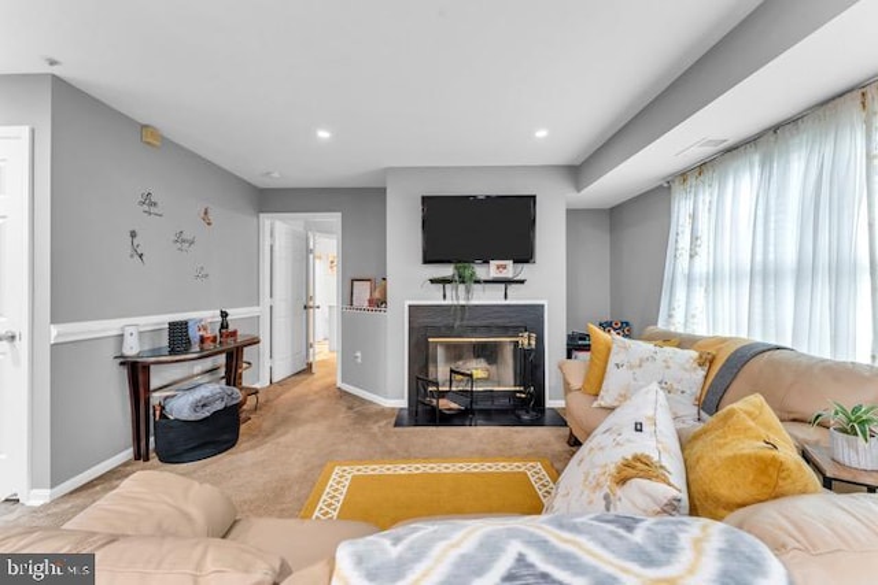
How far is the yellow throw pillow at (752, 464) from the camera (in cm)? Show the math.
Edges: (689, 508), (815, 473)
True size ≈ 29.3 cm
Apparent size = √((815 - 689)² + (508 - 473)²) = 131 px
Focal length ≈ 390 px
Distance from the camera = focal length · true size / apparent size = 390 · 29.3 / 131 = 87.2 cm
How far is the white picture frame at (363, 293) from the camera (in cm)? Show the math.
Edges: (362, 278), (362, 307)
True size ≈ 35.3 cm
Apparent size = 307 - 278 = 29 px
Distance from the camera = focal length · true size / apparent size = 390 · 35.3 / 29 = 474.7 cm
